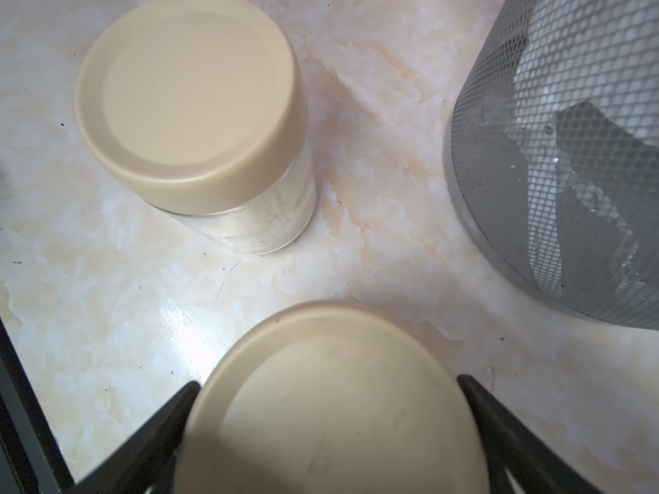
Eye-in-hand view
Query: Guess how far the spot at pixel (148, 204) is from the lens. Report lengths in m.
Result: 0.21 metres or so.
Query: Guess how far the spot at pixel (204, 107) is from the lens. Report lengths in m.
Result: 0.10 metres or so.
Query: Guess how far the spot at pixel (177, 89) is from the lens. Report lengths in m.
Result: 0.10 metres or so.
